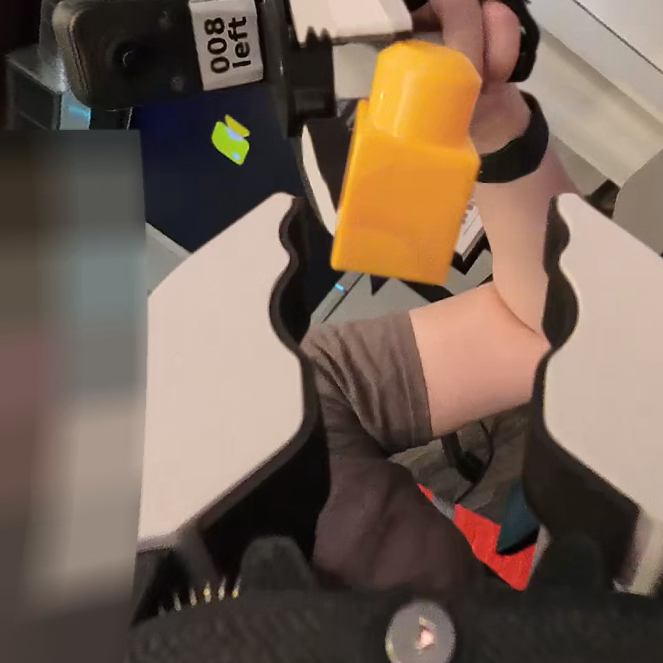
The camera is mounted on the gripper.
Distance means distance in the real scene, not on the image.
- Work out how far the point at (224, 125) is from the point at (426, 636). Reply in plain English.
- About 80.1 in.
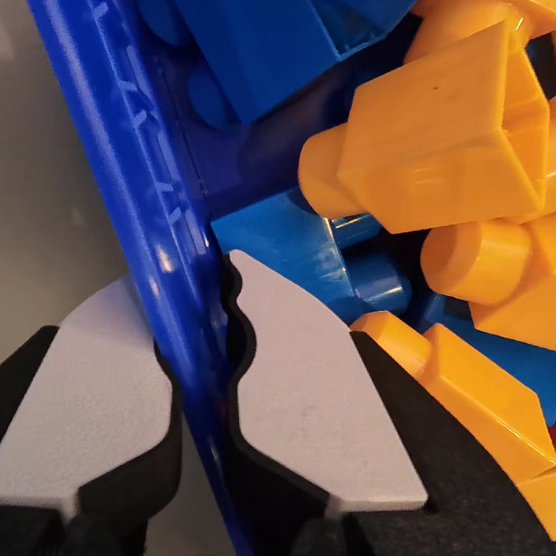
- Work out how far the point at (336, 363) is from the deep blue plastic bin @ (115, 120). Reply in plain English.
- About 2.6 in.
